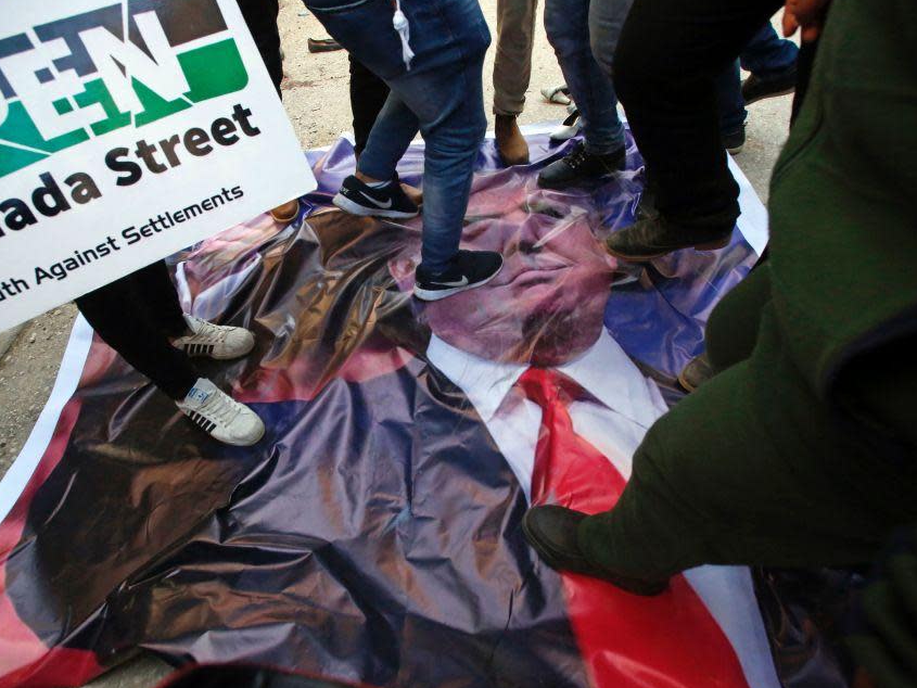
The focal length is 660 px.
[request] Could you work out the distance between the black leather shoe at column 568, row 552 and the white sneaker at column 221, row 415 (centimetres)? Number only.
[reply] 74
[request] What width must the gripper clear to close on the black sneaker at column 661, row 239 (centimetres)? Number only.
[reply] 9
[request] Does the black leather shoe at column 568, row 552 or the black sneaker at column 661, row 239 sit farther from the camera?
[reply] black sneaker
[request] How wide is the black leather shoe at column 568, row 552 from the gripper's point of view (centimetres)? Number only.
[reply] 10
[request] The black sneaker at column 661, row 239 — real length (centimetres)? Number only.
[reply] 30
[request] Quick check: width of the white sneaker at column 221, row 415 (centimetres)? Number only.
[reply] 9
